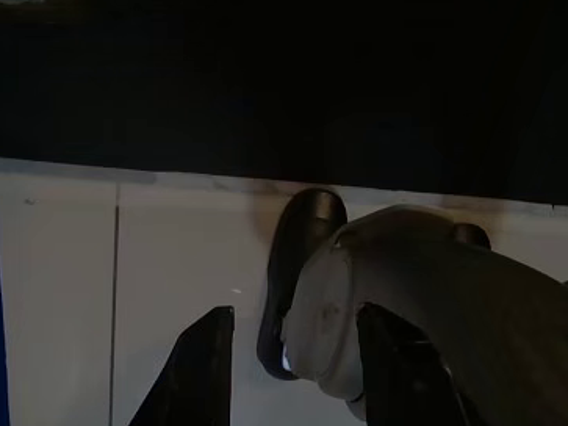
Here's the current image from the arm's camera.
The nearer to the camera, of pixel (470, 218) and pixel (432, 381), is pixel (432, 381).
distance from pixel (21, 235) to pixel (57, 401) is roughly 166 millimeters
Pixel (57, 401) lies at roughly 604 millimeters from the camera.
The distance from the camera to pixel (556, 245) comes out to 682 millimeters.
Out of pixel (456, 387) and pixel (21, 235), the one further from the camera is pixel (21, 235).
As far as I can tell, pixel (147, 180) is 596 millimeters from the camera.
